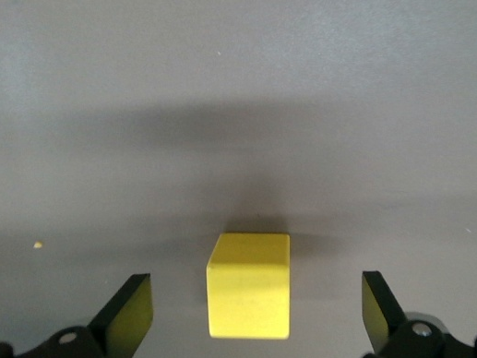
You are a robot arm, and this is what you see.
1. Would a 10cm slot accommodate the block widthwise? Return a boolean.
true
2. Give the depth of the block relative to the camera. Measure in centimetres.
20.8cm or so.
